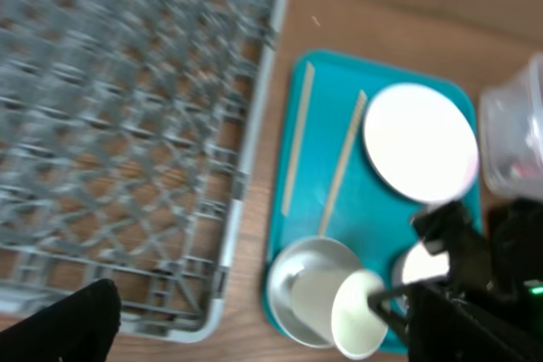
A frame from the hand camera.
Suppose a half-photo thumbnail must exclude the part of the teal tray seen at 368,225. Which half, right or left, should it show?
Left

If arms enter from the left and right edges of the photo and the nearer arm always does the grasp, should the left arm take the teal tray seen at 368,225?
No

